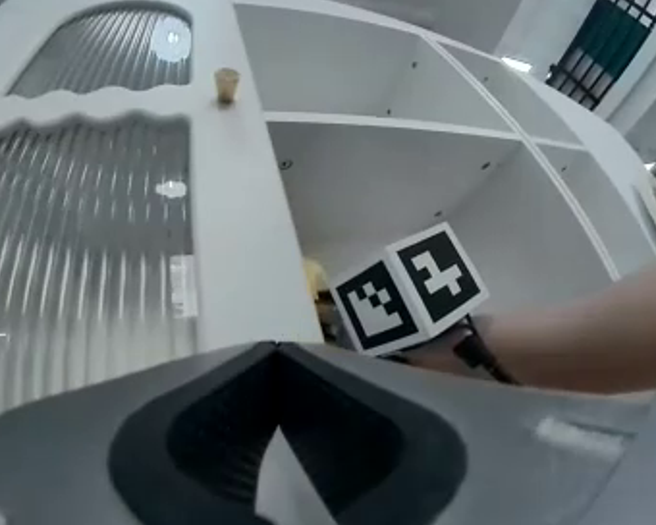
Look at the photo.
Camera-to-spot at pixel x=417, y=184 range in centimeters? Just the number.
39.4

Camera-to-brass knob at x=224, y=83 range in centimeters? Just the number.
17.9

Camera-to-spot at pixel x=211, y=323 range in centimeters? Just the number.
13.1

